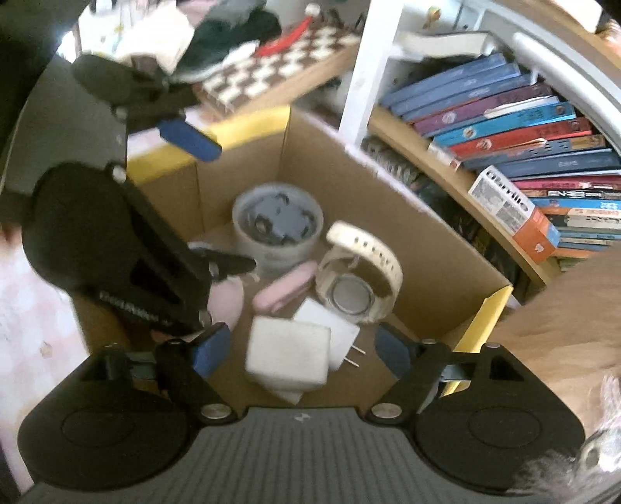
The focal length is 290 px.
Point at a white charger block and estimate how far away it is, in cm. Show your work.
Position in the image: (287, 356)
Edge pixels: (247, 350), (328, 361)
Size in the image = sqrt((328 - 247)**2 + (361 - 350)**2) = 82 px
Actual size ~ 5.2 cm
Distance = focal length * actual size / size in the image = 290 * 5.2 / 82 = 18.4 cm
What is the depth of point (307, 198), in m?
0.267
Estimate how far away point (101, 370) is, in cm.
6.7
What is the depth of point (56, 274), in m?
0.067
